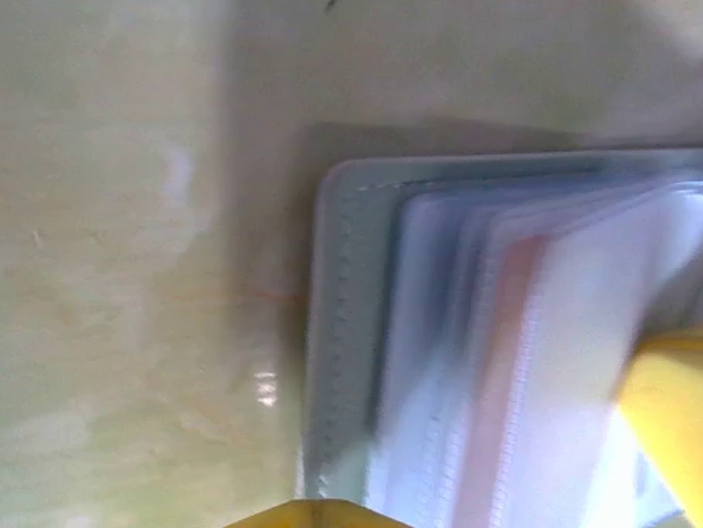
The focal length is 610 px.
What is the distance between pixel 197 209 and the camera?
7.7 cm

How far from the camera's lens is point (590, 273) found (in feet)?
0.354

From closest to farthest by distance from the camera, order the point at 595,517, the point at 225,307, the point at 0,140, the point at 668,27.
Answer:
the point at 0,140 < the point at 225,307 < the point at 668,27 < the point at 595,517

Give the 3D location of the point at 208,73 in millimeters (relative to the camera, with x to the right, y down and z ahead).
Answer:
(-17, -22, 72)

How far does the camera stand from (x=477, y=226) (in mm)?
91

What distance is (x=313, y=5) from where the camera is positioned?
0.077 m

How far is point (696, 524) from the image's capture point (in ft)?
0.358

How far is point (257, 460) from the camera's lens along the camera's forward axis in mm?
94

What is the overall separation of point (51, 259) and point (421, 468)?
6.6 centimetres

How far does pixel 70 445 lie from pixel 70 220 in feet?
0.100

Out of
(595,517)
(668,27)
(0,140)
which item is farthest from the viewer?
(595,517)

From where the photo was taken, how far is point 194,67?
0.234 ft

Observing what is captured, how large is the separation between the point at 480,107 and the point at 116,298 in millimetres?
61

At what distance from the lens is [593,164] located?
0.113m

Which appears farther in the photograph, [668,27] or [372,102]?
[668,27]

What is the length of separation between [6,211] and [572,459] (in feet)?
0.373

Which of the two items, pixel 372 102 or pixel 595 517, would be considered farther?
pixel 595 517

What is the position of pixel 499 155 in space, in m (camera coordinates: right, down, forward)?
(0.024, -0.017, 0.101)

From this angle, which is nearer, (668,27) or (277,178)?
(277,178)

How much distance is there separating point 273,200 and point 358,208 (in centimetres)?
1.3

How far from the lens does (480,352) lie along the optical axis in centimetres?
9.5

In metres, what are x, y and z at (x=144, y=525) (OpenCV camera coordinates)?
(-0.031, 0.039, 0.087)

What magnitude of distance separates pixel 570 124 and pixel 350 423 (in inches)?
2.49
